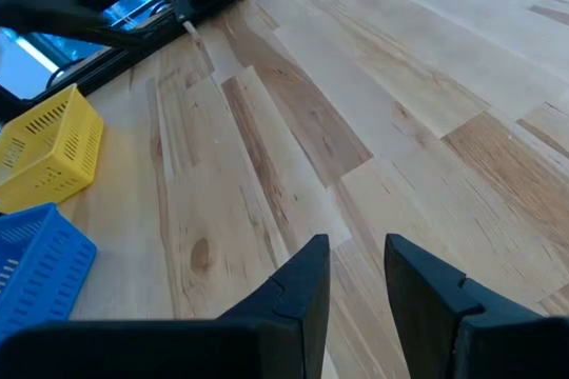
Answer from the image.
<question>How far must the end effector travel sideways and vertically to aim directly at the blue basket at 40,253, in centimeters?</question>
<answer>left by 23, down by 8</answer>
<question>How far to go forward till I'm level with the yellow basket at 61,146, in centimeters?</question>
<answer>25</answer>
<question>Along the approach vector, what's the offset from the TCP to the blue basket at 40,253, in centimeters?</question>
<answer>13</answer>
<question>Operator check: the yellow basket at 61,146 left or right of TCP?</question>
<answer>left</answer>
